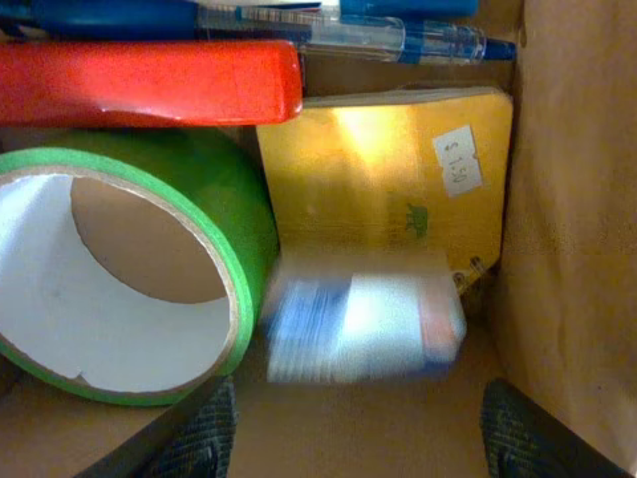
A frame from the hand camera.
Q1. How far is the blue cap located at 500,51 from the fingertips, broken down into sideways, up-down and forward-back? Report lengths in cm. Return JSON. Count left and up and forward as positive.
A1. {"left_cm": -4.2, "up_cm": 6.9, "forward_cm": 6.8}

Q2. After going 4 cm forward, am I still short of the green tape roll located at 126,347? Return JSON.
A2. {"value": true}

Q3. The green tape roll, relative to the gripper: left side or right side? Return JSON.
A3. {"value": "left"}

